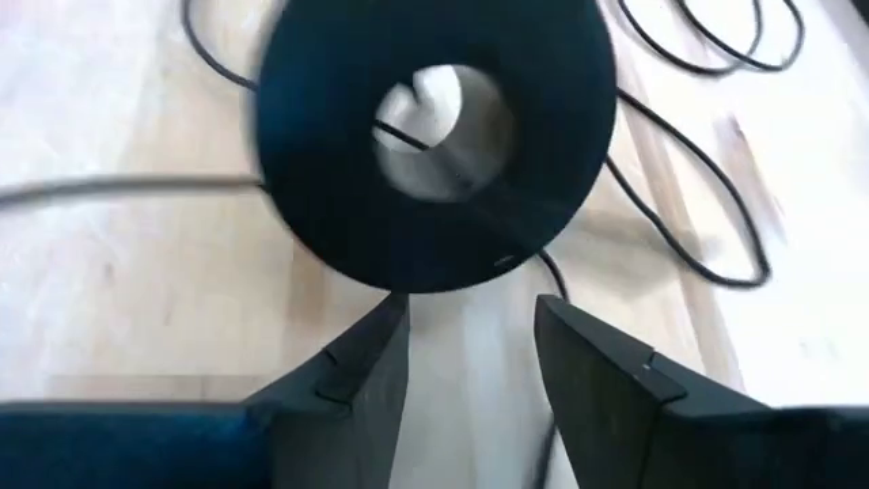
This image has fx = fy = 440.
In the image from the wrist camera, what shift lines the gripper up on the small black round spool at (405, 243) (inches)? Format: JSON Count left and up as positive.
Answer:
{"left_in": 1, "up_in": 1}
Where along the depth axis is the small black round spool at (405, 243), counting from the camera (inches)? Format: JSON
Answer:
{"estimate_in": 4}
